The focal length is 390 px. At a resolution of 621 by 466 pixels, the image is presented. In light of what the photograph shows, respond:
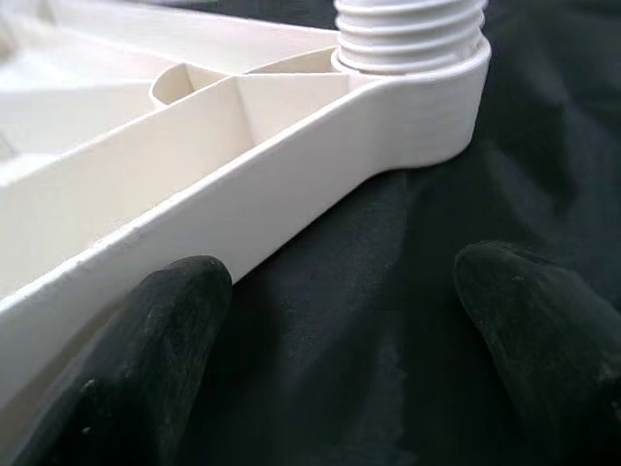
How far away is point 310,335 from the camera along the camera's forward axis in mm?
103

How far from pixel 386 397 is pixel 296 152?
0.063 metres

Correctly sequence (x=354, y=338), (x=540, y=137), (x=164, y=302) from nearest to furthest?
1. (x=164, y=302)
2. (x=354, y=338)
3. (x=540, y=137)

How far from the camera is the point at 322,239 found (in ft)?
0.411

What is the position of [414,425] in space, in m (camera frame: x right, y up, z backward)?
(0.023, -0.043, -0.084)

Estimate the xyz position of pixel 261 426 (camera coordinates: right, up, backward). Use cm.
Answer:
(-1.1, -4.5, -8.7)

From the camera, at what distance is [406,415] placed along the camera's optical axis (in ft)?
0.280

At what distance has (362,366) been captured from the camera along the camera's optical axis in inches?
3.73

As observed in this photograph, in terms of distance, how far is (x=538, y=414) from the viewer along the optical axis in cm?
6.7

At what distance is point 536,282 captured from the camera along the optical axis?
0.225 ft

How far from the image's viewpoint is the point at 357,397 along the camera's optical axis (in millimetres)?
90

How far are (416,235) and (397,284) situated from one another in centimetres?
2.0

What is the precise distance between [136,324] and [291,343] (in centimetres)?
4.8

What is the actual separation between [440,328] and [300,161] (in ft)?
0.184

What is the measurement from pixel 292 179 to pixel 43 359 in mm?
67

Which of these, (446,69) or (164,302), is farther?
(446,69)

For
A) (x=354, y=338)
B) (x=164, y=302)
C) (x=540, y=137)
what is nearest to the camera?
(x=164, y=302)

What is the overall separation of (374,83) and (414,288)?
0.198 feet

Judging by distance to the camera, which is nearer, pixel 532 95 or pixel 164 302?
pixel 164 302

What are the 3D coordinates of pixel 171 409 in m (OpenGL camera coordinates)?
(-0.024, -0.032, -0.068)

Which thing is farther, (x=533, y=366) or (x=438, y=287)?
(x=438, y=287)

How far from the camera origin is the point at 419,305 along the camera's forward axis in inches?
4.11

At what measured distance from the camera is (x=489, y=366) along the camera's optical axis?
9.1 centimetres
